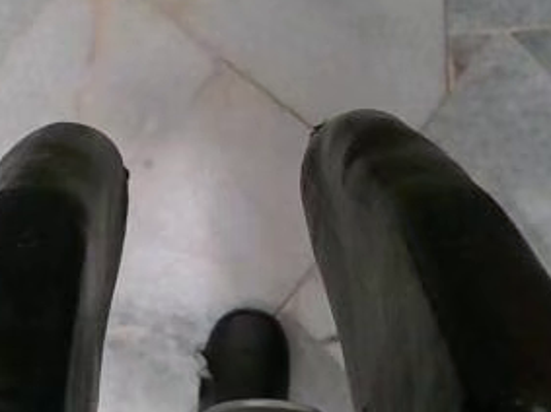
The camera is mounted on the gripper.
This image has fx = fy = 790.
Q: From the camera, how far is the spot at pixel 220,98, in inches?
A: 26.0 inches.
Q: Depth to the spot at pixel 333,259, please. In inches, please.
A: 3.8 inches.
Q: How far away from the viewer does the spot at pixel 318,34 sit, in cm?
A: 66.8 centimetres.
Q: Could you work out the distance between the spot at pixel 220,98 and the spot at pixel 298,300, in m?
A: 0.182 metres.
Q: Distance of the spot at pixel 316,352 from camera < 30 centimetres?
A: No.
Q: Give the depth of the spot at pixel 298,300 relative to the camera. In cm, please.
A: 66.7 centimetres.
